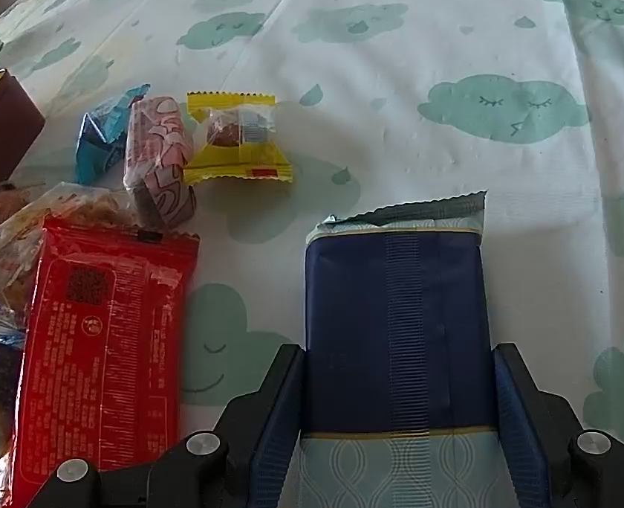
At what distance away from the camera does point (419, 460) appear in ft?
0.32

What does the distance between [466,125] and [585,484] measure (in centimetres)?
14.4

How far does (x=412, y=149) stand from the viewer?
17.2cm

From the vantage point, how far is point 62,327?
13.0 centimetres

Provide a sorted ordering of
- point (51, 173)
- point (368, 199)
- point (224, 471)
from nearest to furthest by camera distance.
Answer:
1. point (224, 471)
2. point (368, 199)
3. point (51, 173)

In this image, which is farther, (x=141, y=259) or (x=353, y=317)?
(x=141, y=259)

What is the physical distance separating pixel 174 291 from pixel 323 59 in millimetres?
141

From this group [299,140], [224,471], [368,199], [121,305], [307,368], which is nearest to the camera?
[224,471]

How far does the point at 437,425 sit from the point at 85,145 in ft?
0.67

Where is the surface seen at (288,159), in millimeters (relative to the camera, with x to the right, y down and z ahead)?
(-10, -39, 187)

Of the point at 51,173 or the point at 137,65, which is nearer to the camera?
the point at 51,173

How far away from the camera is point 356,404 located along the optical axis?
0.11 m

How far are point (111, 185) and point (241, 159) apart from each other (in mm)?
86

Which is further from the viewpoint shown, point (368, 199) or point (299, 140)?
point (299, 140)

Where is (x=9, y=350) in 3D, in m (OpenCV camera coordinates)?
(-0.113, 0.035, 0.139)

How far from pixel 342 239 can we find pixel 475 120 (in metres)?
0.09

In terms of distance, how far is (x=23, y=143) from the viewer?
26.4 centimetres

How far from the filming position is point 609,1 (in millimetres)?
199

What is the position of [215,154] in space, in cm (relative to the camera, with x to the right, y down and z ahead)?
(-3.7, -3.7, 17.0)

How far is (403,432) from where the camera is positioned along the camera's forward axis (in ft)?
0.33

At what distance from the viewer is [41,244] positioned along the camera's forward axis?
14.9cm

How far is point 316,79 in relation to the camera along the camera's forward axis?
0.21 metres

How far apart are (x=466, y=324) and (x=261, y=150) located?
0.10 meters
